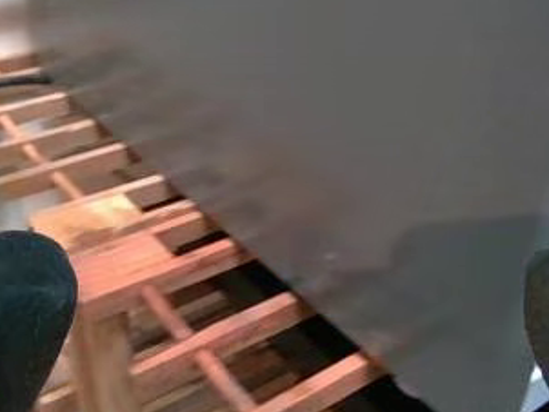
- Not the pixel distance, the real one: how far is the point at <206, 269> from the point at <159, 153>? A rough figure will do. Tell me briefly.
- 8 centimetres
- Which of these two is further from the camera: the point at <55, 91>, the point at <204, 196>? Tell me briefly.
- The point at <55, 91> is further.
- what is distance between the point at <166, 153> and the point at <204, 196>
A rough figure will do. Tell me briefly.
- Around 4 centimetres.
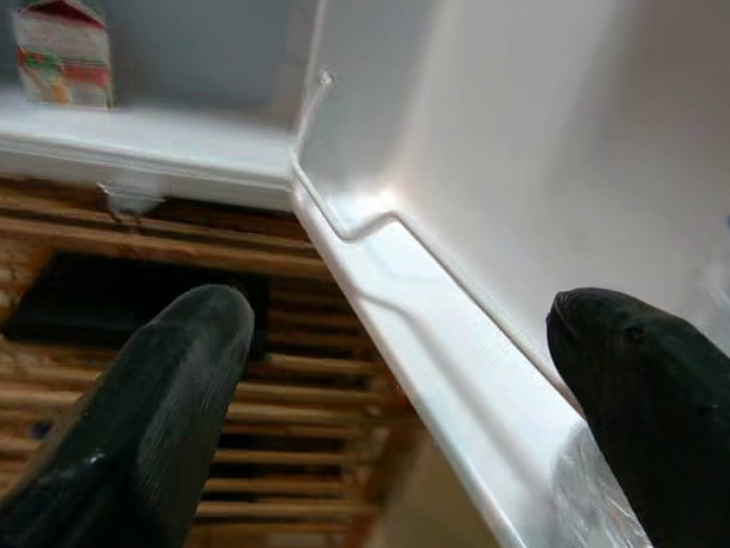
- Not the pixel distance, the real one: how far is the point at <351, 186> from the point at <722, 376>? A rough figure will do. Tell me briefly.
- 26 centimetres
- Which of these two is further from the camera: the point at <104, 212>, the point at <156, 360>? Tell me briefly.
- The point at <104, 212> is further.
- what is distance between the point at <104, 212> and the point at <162, 474>
A rough figure will do. Tell me briefly.
- Around 39 centimetres.
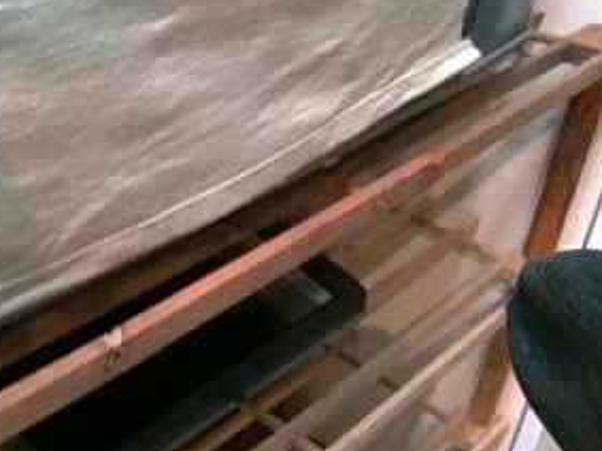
- Not the pixel distance, the real one: how far is the point at <196, 177> from the point at <394, 22>? A rough figure will do. Tell me briefly.
- 13 centimetres
- Which of these two is further from the camera: the point at <475, 266>, the point at <132, 294>? Tell me briefly.
- The point at <475, 266> is further.
- what is distance between the point at <352, 145> and the point at <324, 381>
A rough figure will do. Tell me briefly.
- Around 24 centimetres.
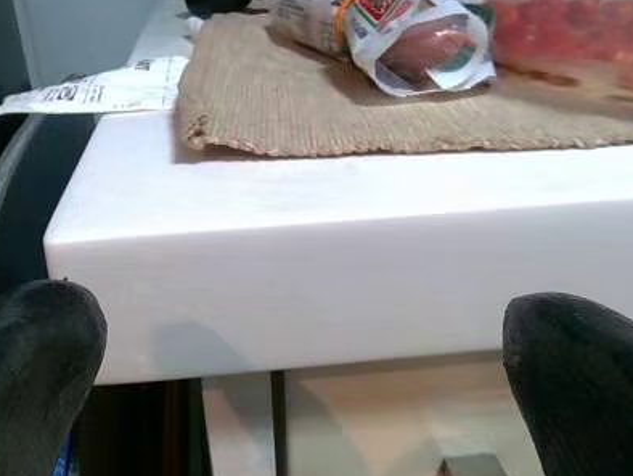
- Not the pixel distance, the real one: how far is the point at <458, 433> from the point at <503, 233>? A rough figure will do. Tell me briefly.
- 7 centimetres
- Which of these two is further from the camera: the point at <592, 348>, the point at <503, 233>? Tell me briefly.
- The point at <503, 233> is further.
- what is distance between the point at <74, 301> and the point at <330, 18>
A rough figure will do. Tell me briefly.
- Around 18 centimetres.
